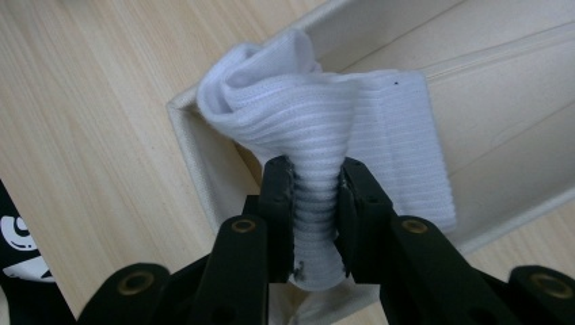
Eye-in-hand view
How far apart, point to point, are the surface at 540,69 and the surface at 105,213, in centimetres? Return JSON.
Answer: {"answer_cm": 32}
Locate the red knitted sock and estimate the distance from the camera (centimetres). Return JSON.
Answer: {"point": null, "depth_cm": null}
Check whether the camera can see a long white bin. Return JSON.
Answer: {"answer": true}
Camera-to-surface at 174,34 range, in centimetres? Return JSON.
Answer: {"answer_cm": 21}
